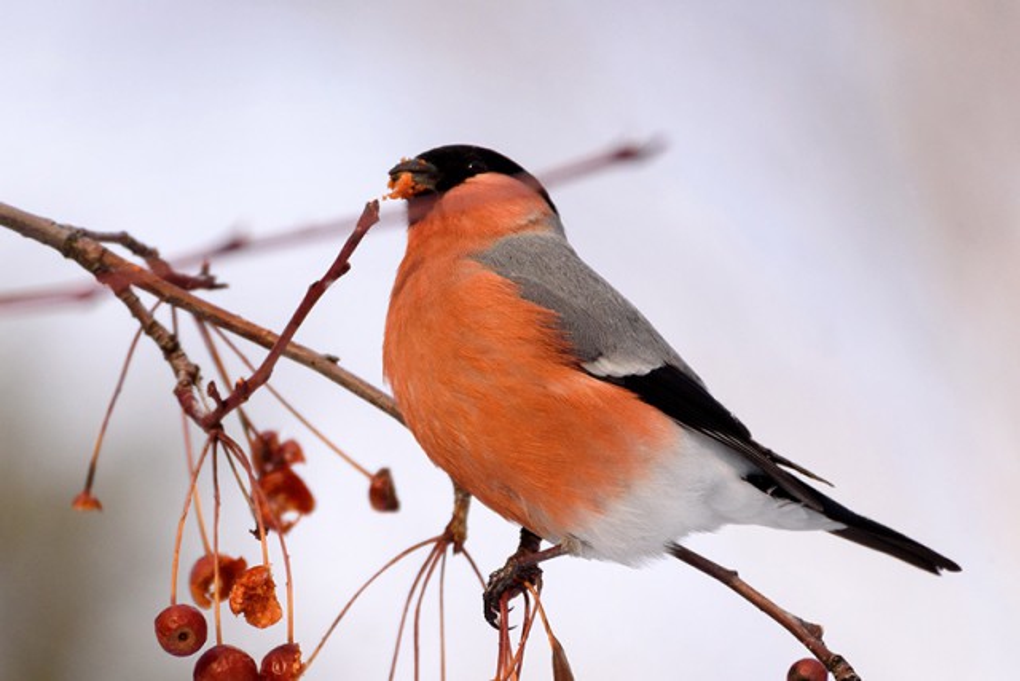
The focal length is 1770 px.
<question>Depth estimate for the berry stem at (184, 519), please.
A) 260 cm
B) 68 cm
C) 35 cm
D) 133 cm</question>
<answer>C</answer>
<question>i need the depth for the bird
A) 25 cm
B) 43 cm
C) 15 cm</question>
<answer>B</answer>
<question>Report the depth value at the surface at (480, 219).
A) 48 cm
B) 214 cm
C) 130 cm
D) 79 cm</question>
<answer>A</answer>
